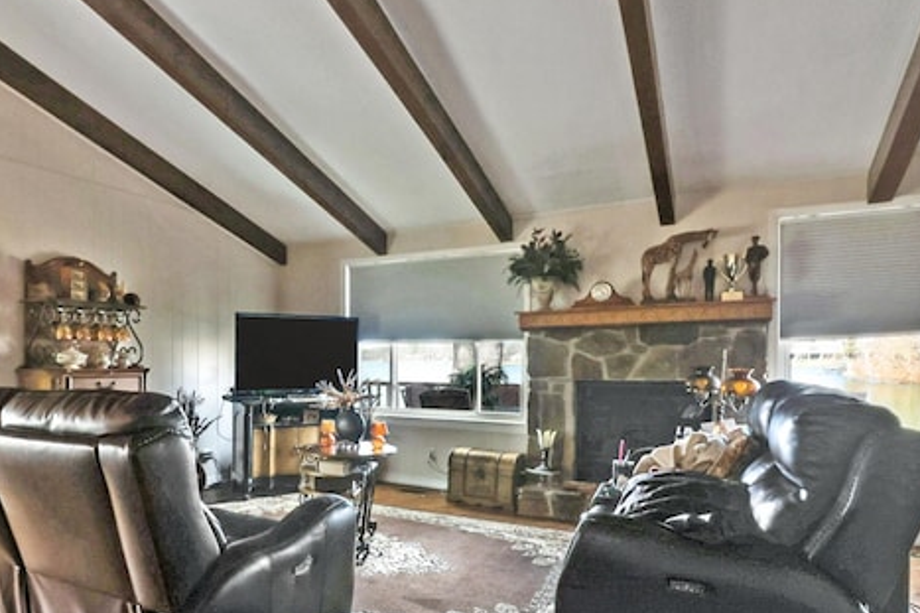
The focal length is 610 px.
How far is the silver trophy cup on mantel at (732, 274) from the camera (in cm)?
441.0
